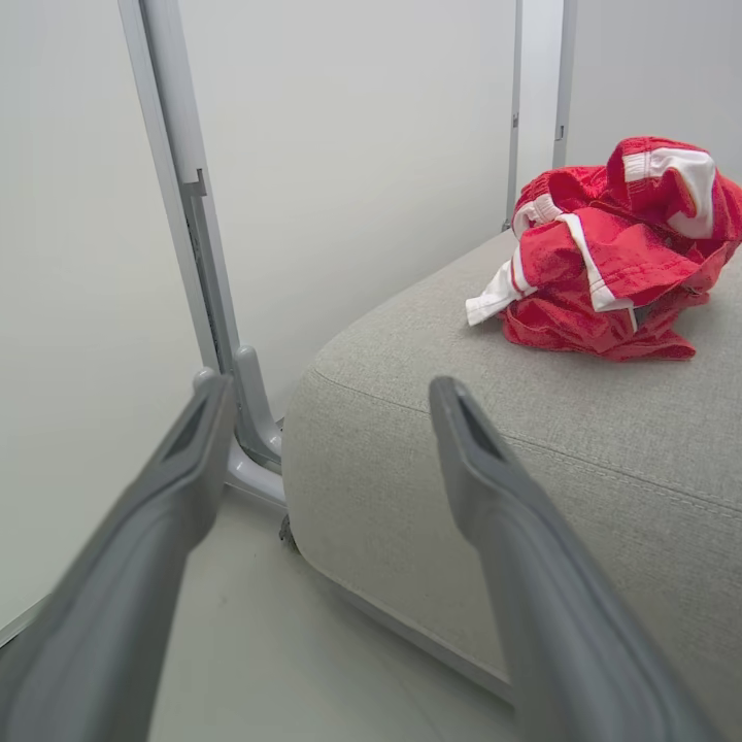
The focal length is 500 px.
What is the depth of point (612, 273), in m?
0.330
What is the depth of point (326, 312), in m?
0.913
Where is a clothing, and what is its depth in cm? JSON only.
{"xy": [611, 257], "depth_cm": 33.4}
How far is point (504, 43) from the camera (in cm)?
125.1
